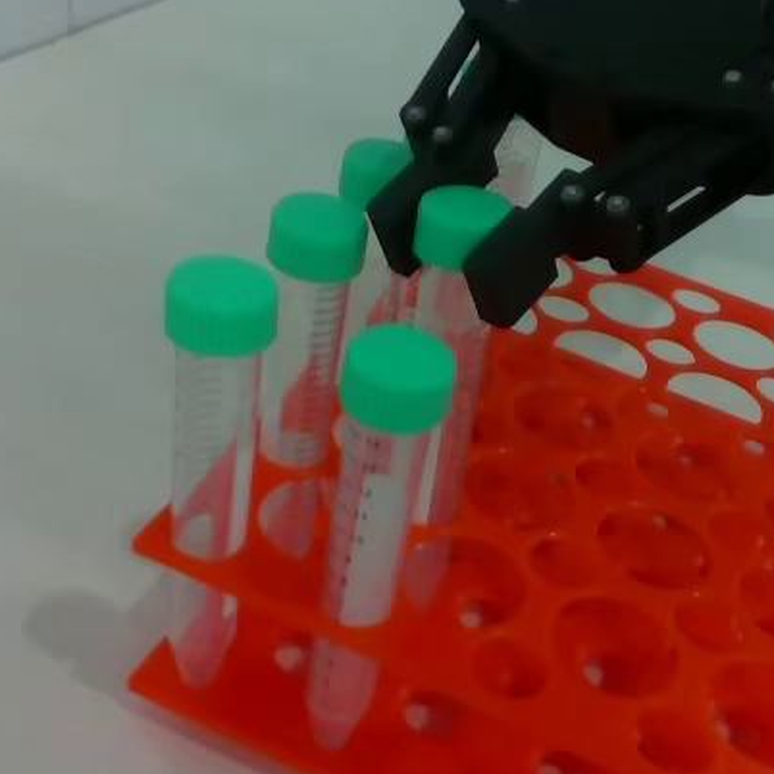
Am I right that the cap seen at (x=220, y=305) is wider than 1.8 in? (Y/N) N
